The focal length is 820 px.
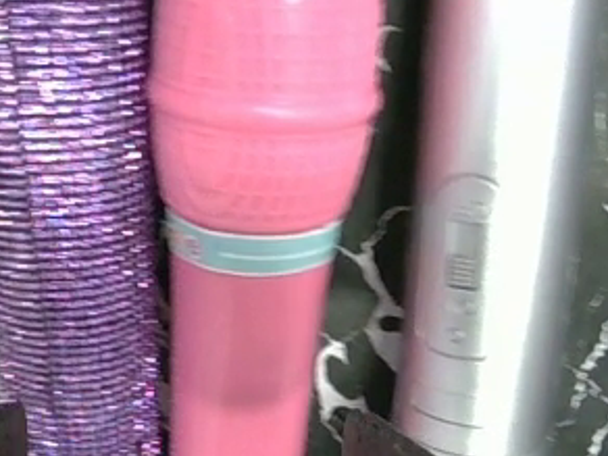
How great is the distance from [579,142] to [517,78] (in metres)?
0.020

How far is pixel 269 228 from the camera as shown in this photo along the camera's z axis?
0.522 ft

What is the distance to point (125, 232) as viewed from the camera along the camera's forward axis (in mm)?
167

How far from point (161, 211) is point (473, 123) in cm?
7.3

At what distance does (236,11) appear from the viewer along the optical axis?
144mm

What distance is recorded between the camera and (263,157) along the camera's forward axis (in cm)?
15.1

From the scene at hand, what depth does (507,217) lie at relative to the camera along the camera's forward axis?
167 millimetres

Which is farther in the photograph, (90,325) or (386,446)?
(90,325)

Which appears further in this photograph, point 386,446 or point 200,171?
point 200,171

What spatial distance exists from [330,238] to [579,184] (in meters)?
0.050

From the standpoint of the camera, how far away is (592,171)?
19.7 cm

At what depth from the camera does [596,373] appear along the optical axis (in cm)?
21.4

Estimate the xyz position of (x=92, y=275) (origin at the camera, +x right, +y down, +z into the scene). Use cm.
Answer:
(-4.3, 1.0, 16.4)

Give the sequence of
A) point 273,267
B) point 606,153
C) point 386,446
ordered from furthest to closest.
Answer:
point 606,153 → point 273,267 → point 386,446

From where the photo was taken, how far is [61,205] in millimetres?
157

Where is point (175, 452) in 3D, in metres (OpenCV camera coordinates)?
(-0.030, 0.053, 0.188)

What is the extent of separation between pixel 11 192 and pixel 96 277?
2.4 cm

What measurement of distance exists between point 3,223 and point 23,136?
0.064 feet

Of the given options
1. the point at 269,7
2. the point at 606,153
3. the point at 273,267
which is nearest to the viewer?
the point at 269,7

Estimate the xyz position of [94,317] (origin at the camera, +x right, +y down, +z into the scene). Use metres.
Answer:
(-0.044, 0.019, 0.167)

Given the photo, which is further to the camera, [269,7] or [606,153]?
[606,153]

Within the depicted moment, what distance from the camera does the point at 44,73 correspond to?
0.484ft

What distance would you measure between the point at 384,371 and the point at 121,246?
8.2 centimetres
